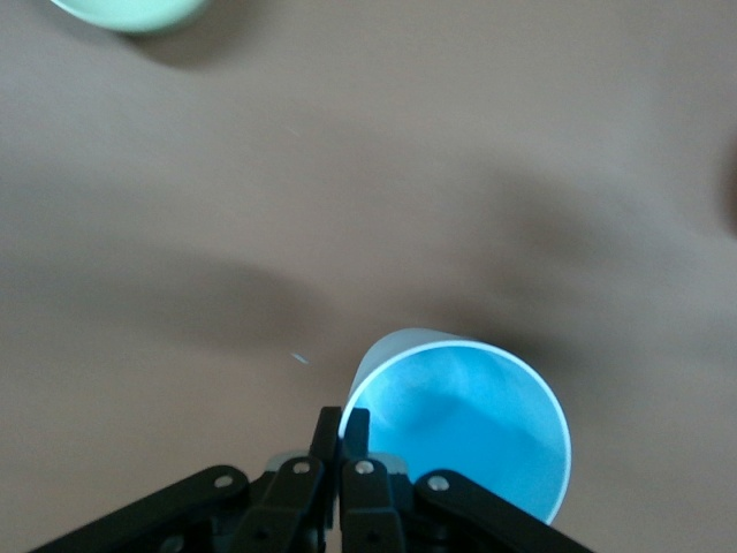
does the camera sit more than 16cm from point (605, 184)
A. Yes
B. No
A
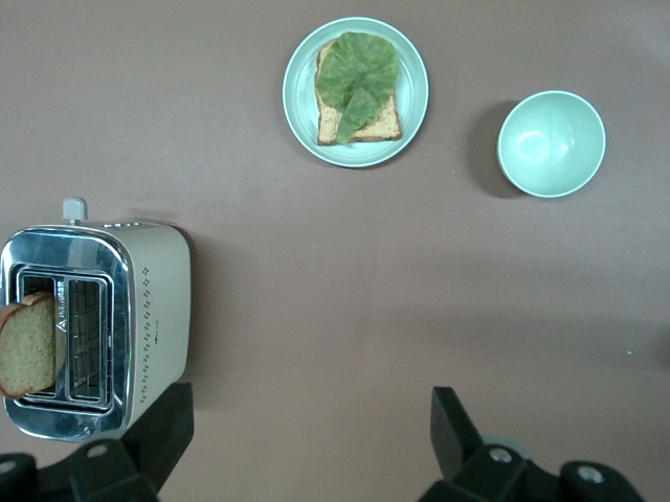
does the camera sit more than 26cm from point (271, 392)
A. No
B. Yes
B
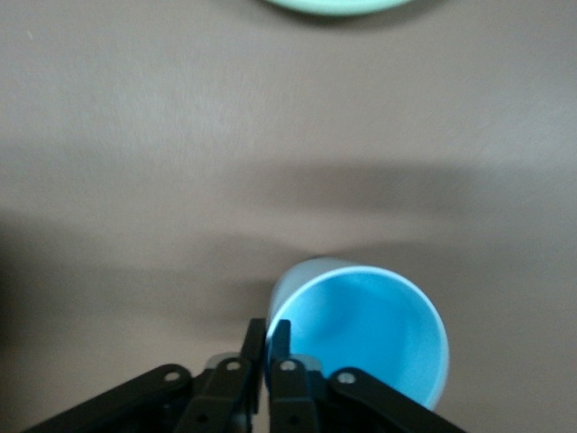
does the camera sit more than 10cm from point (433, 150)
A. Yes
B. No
A
